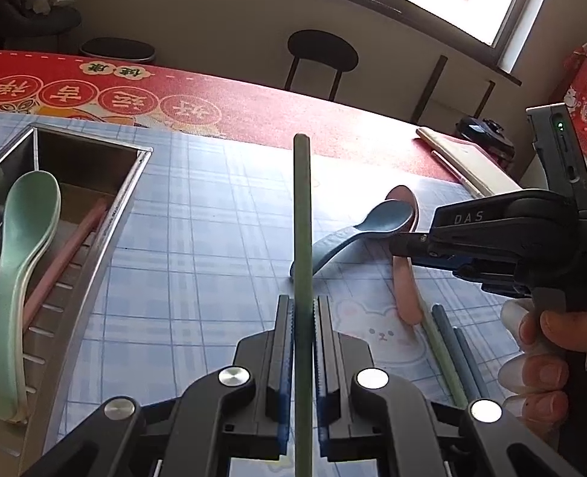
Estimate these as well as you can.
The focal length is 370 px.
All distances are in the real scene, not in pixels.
Straight-line distance, the spot at pixel <167, 221> to the spot at pixel <555, 190>: 23.5 centimetres.
Between the spot at pixel <176, 386> and the spot at pixel <167, 221>, the object deeper in the scene is the spot at pixel <167, 221>.
Checking the spot at pixel <555, 190> against the spot at pixel <246, 299>, the one with less depth is the spot at pixel <555, 190>.
In terms of distance to the camera, between the spot at pixel <96, 375> and the spot at pixel <333, 170> the larger belongs to the spot at pixel <333, 170>.
The distance separating the spot at pixel <246, 299> and the spot at pixel <176, 386> is roughly 7.1 centimetres.
The spot at pixel <157, 191> has a depth from the camera of 26.0 centimetres.
From the spot at pixel <157, 191> to the spot at pixel <333, 170> it is 19.2 centimetres.
